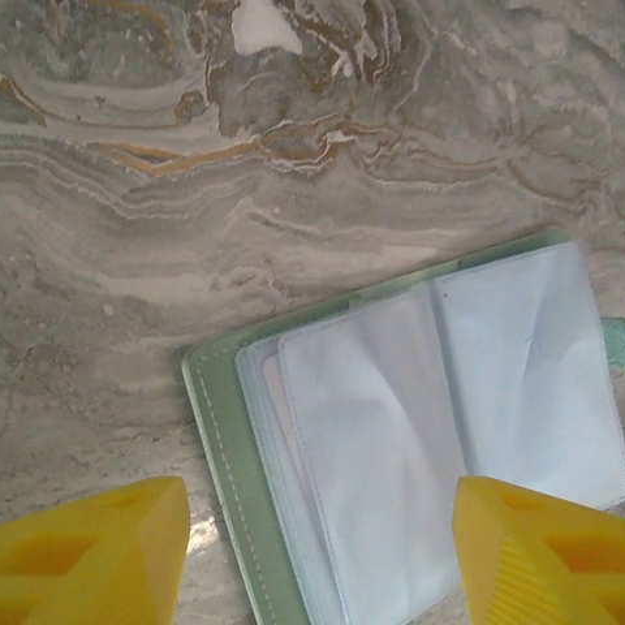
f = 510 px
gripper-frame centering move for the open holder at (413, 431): 30 mm right and 33 mm down.
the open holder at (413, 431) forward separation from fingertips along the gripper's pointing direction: 63 mm.
